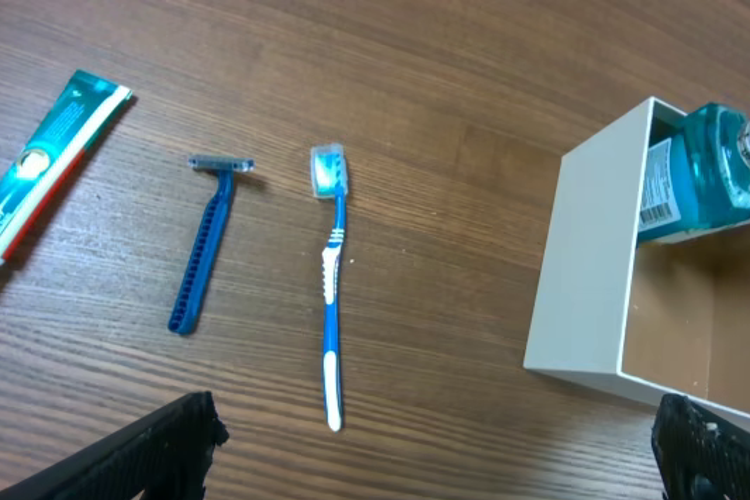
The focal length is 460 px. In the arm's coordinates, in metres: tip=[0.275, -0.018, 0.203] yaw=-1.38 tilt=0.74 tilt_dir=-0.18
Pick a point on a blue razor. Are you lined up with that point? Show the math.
Blue razor: at (225, 166)
Spot straight below the gripper: (329, 377)
Offset right in the picture ≈ -0.073 m
Offset up in the picture ≈ 0.128 m
Picture right, in the arm's axes = (cos(yaw), sin(yaw)) = (cos(-1.38), sin(-1.38)) = (0.190, -0.982)
Picture up, in the arm's axes = (-sin(yaw), cos(yaw)) = (0.982, 0.190)
Move = offset right × picture right + offset up × picture up = -0.073 × (0.190, -0.982) + 0.128 × (0.982, 0.190) = (0.112, 0.096) m
Goal = tip + move = (0.275, -0.018) + (0.112, 0.096) = (0.387, 0.078) m
Distance to move = √(0.112² + 0.096²) = 0.148 m
Lined up (within 0.02 m)? 0.148 ≥ 0.02, so no
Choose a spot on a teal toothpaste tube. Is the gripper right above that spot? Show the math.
Teal toothpaste tube: at (93, 97)
Spot straight below the gripper: (329, 377)
Offset right in the picture ≈ -0.152 m
Offset up in the picture ≈ 0.164 m
Picture right, in the arm's axes = (cos(yaw), sin(yaw)) = (cos(-1.38), sin(-1.38)) = (0.190, -0.982)
Picture up, in the arm's axes = (-sin(yaw), cos(yaw)) = (0.982, 0.190)
Move = offset right × picture right + offset up × picture up = -0.152 × (0.190, -0.982) + 0.164 × (0.982, 0.190) = (0.132, 0.180) m
Goal = tip + move = (0.275, -0.018) + (0.132, 0.180) = (0.407, 0.162) m
Distance to move = √(0.132² + 0.180²) = 0.223 m
Lined up (within 0.02 m)? 0.223 ≥ 0.02, so no
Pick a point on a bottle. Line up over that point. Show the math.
Bottle: at (722, 152)
Spot straight below the gripper: (329, 377)
Offset right in the picture ≈ 0.202 m
Offset up in the picture ≈ 0.130 m
Picture right, in the arm's axes = (cos(yaw), sin(yaw)) = (cos(-1.38), sin(-1.38)) = (0.190, -0.982)
Picture up, in the arm's axes = (-sin(yaw), cos(yaw)) = (0.982, 0.190)
Move = offset right × picture right + offset up × picture up = 0.202 × (0.190, -0.982) + 0.130 × (0.982, 0.190) = (0.166, -0.174) m
Goal = tip + move = (0.275, -0.018) + (0.166, -0.174) = (0.441, -0.192) m
Distance to move = √(0.166² + (-0.174)²) = 0.240 m
Already lined up (within 0.02 m)? 0.240 ≥ 0.02, so no
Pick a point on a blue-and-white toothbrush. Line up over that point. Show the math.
Blue-and-white toothbrush: at (328, 157)
Spot straight below the gripper: (329, 377)
Offset right in the picture ≈ -0.011 m
Offset up in the picture ≈ 0.145 m
Picture right, in the arm's axes = (cos(yaw), sin(yaw)) = (cos(-1.38), sin(-1.38)) = (0.190, -0.982)
Picture up, in the arm's axes = (-sin(yaw), cos(yaw)) = (0.982, 0.190)
Move = offset right × picture right + offset up × picture up = -0.011 × (0.190, -0.982) + 0.145 × (0.982, 0.190) = (0.140, 0.038) m
Goal = tip + move = (0.275, -0.018) + (0.140, 0.038) = (0.415, 0.020) m
Distance to move = √(0.140² + 0.038²) = 0.145 m
Already lined up (within 0.02 m)? 0.145 ≥ 0.02, so no
